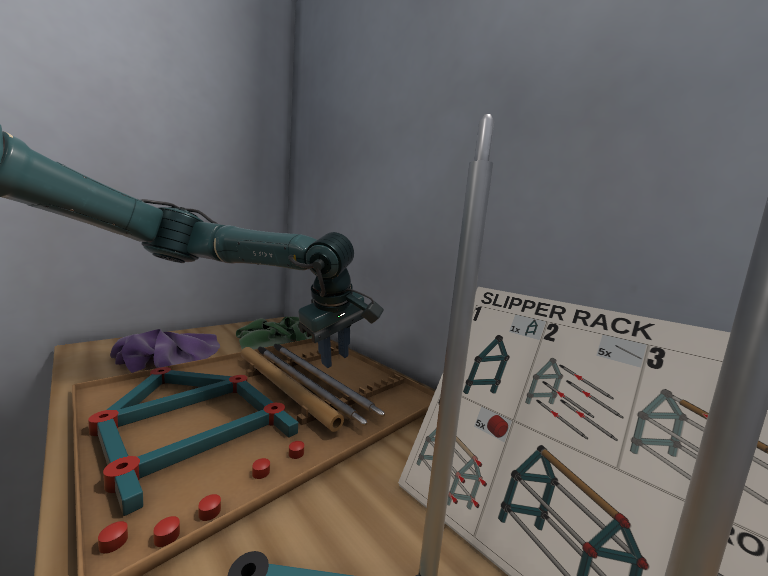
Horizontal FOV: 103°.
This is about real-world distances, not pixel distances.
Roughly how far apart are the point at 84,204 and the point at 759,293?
0.64 metres

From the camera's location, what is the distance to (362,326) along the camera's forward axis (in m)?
0.87

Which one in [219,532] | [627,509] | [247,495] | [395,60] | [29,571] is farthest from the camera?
[29,571]

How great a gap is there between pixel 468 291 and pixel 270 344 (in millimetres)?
780

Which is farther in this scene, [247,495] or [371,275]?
[371,275]

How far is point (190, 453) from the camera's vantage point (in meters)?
0.42

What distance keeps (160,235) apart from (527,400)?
604mm

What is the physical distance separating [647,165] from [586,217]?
9.5cm

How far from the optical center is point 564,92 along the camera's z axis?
495 mm

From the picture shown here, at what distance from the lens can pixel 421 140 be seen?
27.44 inches

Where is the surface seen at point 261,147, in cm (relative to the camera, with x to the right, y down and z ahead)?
(-41.1, -47.1, 102.9)

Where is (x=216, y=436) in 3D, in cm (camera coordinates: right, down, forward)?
(-24.4, 21.6, 44.7)

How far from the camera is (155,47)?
80.0cm

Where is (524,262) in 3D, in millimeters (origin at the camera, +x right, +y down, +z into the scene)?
(253, -46, 552)

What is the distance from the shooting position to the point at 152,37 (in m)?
0.79

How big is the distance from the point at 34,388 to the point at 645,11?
1.40 meters

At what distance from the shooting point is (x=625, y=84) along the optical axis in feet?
1.45

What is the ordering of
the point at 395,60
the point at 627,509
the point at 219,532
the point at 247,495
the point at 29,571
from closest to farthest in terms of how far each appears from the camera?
the point at 627,509 → the point at 219,532 → the point at 247,495 → the point at 395,60 → the point at 29,571

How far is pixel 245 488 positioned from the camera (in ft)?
1.26

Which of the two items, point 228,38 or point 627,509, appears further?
point 228,38

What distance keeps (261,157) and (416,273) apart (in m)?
0.71

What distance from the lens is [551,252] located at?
1.708 ft

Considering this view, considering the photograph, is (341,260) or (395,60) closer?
(341,260)
